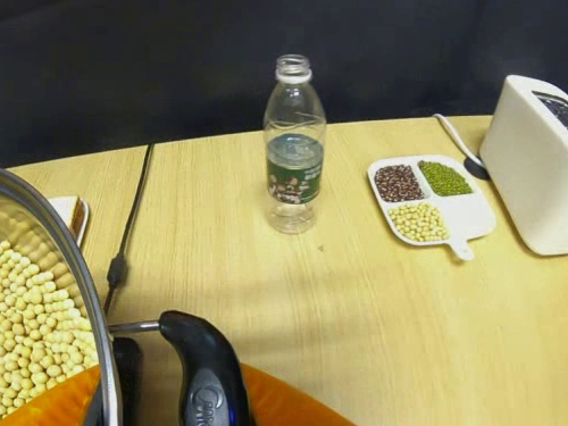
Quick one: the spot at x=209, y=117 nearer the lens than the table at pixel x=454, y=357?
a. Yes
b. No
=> b.
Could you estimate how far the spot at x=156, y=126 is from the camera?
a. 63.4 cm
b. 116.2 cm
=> a.
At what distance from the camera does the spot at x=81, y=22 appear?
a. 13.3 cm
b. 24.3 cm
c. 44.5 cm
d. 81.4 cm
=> c.
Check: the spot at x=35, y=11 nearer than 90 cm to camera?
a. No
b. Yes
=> b.
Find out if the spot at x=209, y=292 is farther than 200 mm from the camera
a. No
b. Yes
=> b.
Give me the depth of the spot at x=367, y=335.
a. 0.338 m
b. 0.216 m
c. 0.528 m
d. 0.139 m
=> a.
